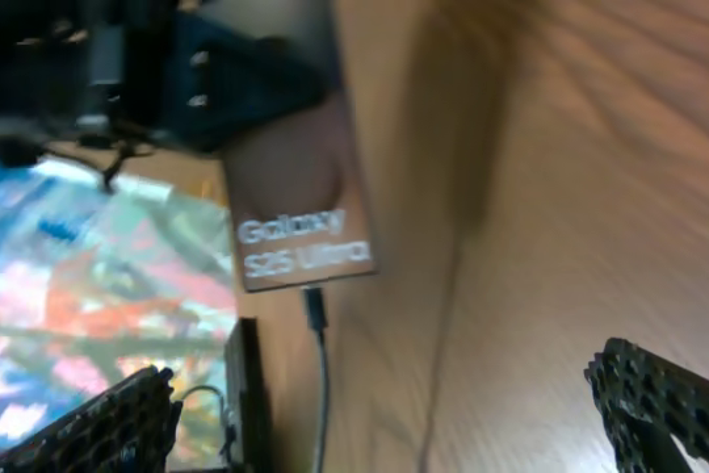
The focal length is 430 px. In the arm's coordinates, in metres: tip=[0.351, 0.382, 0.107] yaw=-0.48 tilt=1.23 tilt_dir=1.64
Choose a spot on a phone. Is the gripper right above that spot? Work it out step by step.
Phone: pixel (298, 172)
Spot straight below the gripper: (629, 420)
Error right in the image ~ -0.087 m
Error up in the image ~ 0.122 m
Image right, in the arm's axes = (cos(yaw), sin(yaw)) = (cos(-0.48), sin(-0.48)) = (0.887, -0.462)
Image up, in the arm's axes = (-sin(yaw), cos(yaw)) = (0.462, 0.887)
Move = error right * image right + error up * image up = -0.087 * (0.887, -0.462) + 0.122 * (0.462, 0.887) = (-0.021, 0.148) m
Goal = tip + move = (0.351, 0.382) + (-0.021, 0.148) = (0.330, 0.530) m
Length of the move = sqrt((-0.021)**2 + 0.148**2) = 0.149 m
Lined up (within 0.02 m)? 0.149 >= 0.02, so no
